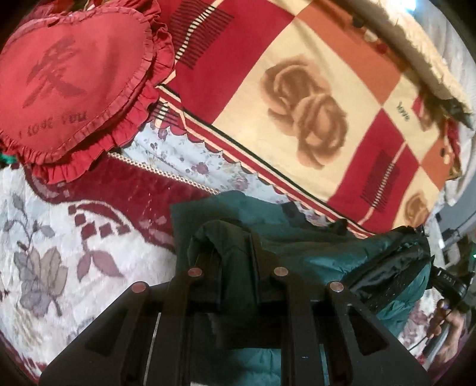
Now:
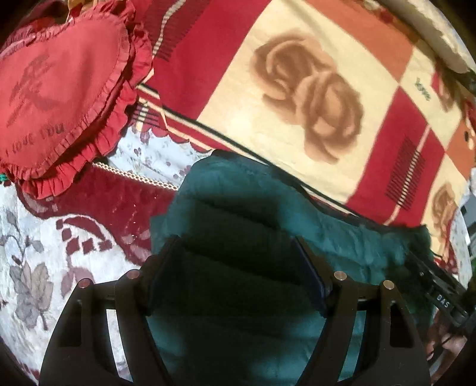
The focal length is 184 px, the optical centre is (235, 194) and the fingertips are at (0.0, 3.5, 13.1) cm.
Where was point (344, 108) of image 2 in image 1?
[332, 125]
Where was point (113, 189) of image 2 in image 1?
[129, 178]
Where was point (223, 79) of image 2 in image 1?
[237, 92]
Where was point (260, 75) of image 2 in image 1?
[267, 92]
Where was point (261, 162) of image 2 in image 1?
[261, 164]
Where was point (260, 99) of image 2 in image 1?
[265, 113]
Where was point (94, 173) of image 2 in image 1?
[109, 162]
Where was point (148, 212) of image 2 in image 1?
[163, 200]
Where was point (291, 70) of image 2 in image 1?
[293, 90]
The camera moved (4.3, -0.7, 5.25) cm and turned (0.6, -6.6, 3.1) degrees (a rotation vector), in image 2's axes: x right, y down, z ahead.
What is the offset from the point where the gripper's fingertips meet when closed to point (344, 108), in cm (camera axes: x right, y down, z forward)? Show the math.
Match in image 1: (332, 125)
Lens distortion: too large to triangulate
Depth ≈ 22.6 cm
Right of the camera ≈ 17.0 cm
Down from the camera ≈ -13.4 cm
From the fingertips = (right, down, depth) - fingertips = (17.0, -13.4, 22.6) - (0.0, 3.5, 13.1) = (17.0, -16.9, 9.5) cm
Between the fingers? no
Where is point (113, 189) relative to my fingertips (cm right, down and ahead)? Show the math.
Match in image 1: (129, 178)
Lens distortion: too large to triangulate
Depth ≈ 24.7 cm
Right of the camera ≈ -19.5 cm
Down from the camera ≈ -0.9 cm
From the fingertips = (right, down, depth) - fingertips = (-19.5, -0.9, 24.7) - (0.0, 3.5, 13.1) = (-19.5, -4.4, 11.6) cm
Between the fingers? no
